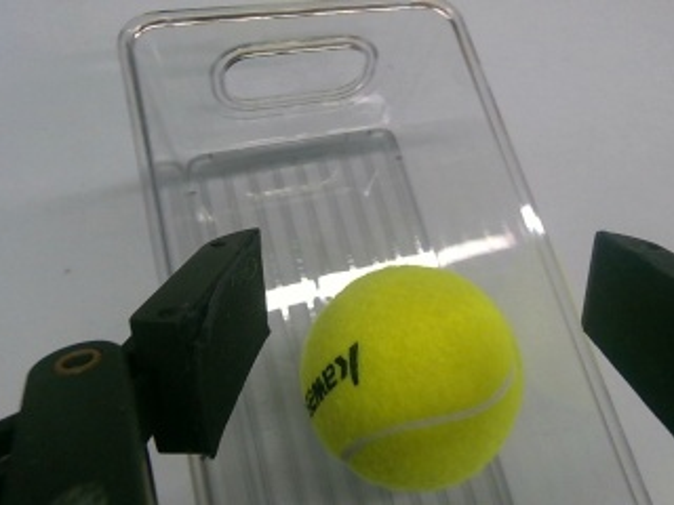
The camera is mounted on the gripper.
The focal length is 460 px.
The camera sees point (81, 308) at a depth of 19cm.
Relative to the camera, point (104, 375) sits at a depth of 6cm.
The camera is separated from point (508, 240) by 21cm.
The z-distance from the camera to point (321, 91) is 20cm.
